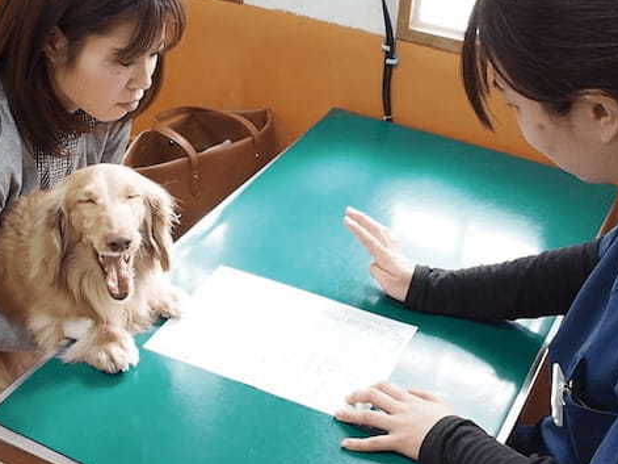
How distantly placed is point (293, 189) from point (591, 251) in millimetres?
693

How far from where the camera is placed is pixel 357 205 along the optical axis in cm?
177

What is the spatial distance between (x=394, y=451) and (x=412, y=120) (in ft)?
4.02

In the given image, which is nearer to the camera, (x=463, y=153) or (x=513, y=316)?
(x=513, y=316)

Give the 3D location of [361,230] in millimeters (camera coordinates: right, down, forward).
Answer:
(98, -2, 1520)

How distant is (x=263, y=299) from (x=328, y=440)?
1.17ft

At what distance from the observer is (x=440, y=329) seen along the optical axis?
1404 millimetres

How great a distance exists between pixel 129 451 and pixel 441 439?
16.8 inches

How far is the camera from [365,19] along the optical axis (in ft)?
7.06

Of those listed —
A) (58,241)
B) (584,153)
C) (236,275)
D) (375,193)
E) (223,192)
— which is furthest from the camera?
(223,192)

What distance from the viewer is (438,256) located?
1.60 meters

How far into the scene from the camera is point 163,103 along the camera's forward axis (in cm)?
258

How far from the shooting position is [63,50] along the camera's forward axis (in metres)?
1.28

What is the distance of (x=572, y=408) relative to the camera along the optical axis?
106 centimetres

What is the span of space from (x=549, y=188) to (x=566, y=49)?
1072 mm

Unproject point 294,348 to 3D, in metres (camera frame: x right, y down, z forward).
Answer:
(-0.02, 0.19, 1.33)

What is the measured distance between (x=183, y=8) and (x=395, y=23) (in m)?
0.90

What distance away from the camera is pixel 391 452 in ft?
3.73

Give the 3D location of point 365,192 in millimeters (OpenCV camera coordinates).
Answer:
(127, -89, 1822)

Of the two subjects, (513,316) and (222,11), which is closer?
(513,316)

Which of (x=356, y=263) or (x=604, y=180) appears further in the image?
(x=356, y=263)

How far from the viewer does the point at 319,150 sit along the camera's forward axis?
78.5 inches

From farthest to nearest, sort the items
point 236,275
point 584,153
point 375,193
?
point 375,193, point 236,275, point 584,153
